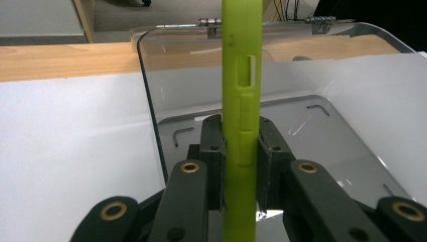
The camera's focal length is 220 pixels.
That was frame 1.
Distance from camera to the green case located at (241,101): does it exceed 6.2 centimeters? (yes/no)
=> yes
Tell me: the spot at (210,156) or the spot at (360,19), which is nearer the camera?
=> the spot at (210,156)
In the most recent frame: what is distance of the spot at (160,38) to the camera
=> 15.4 centimeters
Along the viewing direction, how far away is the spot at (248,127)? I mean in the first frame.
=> 8.9 centimeters
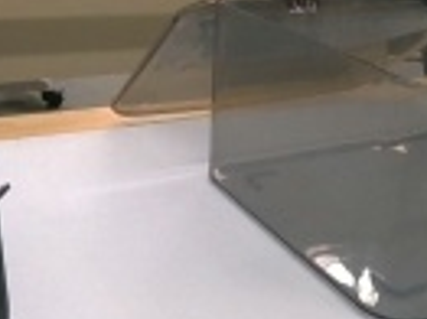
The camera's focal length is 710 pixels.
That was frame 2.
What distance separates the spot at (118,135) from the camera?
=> 44.5 centimeters
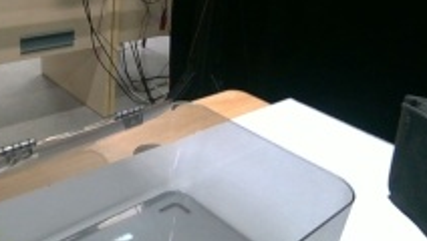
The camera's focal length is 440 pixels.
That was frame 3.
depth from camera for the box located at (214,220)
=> 41.0 centimeters
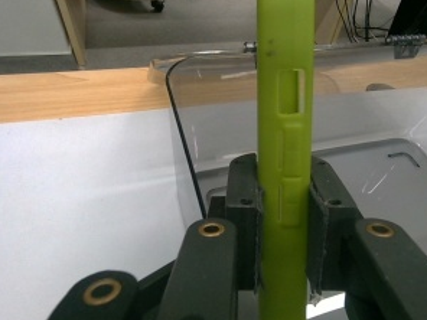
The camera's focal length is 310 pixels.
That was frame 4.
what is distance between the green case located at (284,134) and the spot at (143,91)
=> 26.7 centimeters
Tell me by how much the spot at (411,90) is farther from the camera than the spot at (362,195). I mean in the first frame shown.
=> 12.4 centimeters
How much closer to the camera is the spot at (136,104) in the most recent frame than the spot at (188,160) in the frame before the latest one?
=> 10.6 centimeters
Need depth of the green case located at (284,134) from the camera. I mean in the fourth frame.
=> 8.6 centimeters
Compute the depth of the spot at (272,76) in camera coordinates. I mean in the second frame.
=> 31.0 centimeters
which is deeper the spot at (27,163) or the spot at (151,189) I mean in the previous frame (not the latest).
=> the spot at (151,189)
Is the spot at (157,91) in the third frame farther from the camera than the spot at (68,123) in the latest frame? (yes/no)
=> yes
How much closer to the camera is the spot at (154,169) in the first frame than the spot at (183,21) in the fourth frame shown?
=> 148.2 centimeters
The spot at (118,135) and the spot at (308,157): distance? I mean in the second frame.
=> 17.9 centimeters
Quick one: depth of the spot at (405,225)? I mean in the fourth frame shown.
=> 21.8 centimeters
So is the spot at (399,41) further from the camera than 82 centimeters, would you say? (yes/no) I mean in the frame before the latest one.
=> yes
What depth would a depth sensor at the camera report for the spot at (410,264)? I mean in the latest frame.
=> 5.7 centimeters
